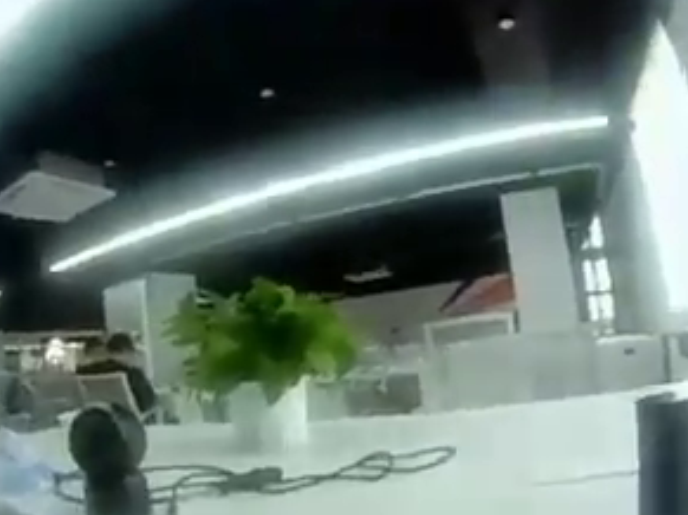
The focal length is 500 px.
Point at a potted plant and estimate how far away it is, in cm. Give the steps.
Position in the image: (265, 339)
Edge pixels: (217, 393), (325, 301)
Size in the image = sqrt((325 - 217)^2 + (393 - 301)^2) = 142 px
True size: about 25.3 cm
Distance = focal length * true size / size in the image = 500 * 25.3 / 142 = 89.1 cm
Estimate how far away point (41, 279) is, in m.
4.416
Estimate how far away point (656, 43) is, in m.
2.474
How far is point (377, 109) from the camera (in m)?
3.275
